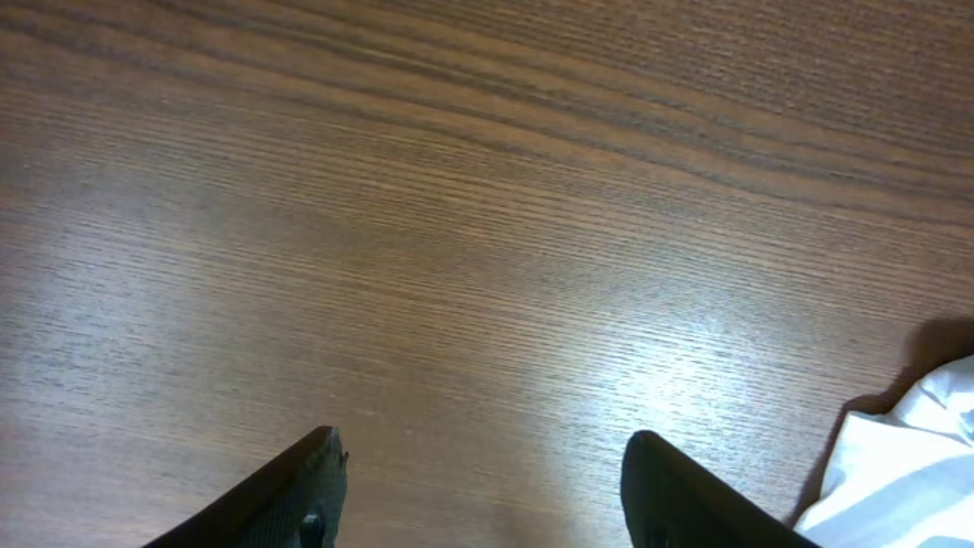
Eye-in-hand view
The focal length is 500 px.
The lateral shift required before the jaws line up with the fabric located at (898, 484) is 195 millimeters right.
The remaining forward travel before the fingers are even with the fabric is 97 millimeters.
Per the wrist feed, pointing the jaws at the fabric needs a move down.
